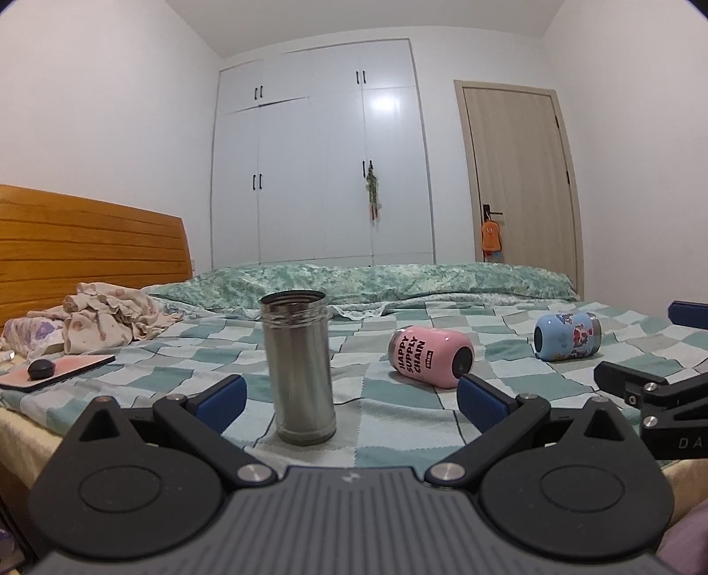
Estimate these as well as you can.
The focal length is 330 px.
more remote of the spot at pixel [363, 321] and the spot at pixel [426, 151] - the spot at pixel [426, 151]
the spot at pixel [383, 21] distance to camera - 6.9ft
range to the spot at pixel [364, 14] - 6.6ft
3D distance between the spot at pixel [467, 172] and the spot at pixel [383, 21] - 5.1ft
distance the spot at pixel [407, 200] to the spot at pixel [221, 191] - 4.8ft
